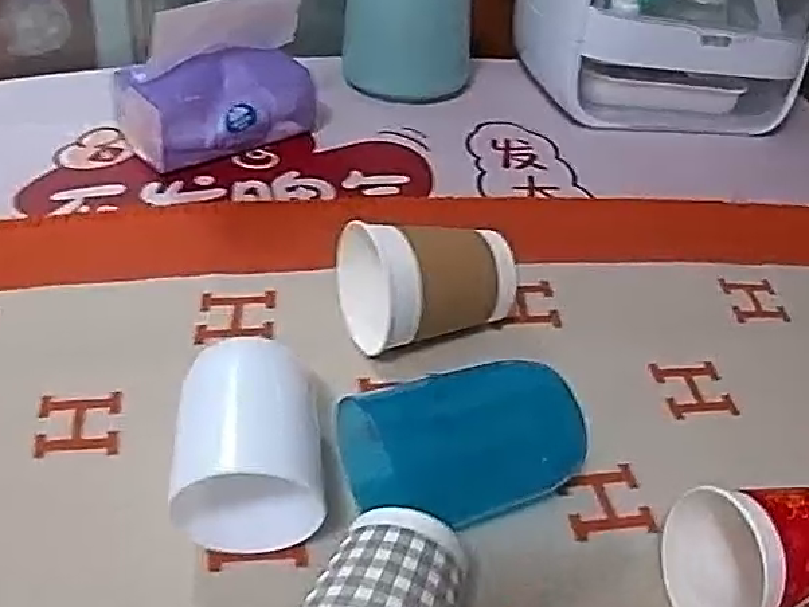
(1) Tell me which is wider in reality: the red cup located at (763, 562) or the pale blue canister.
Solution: the pale blue canister
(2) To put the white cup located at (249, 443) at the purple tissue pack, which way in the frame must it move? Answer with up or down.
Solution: up
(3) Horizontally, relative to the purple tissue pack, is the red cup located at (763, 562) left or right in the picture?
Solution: right
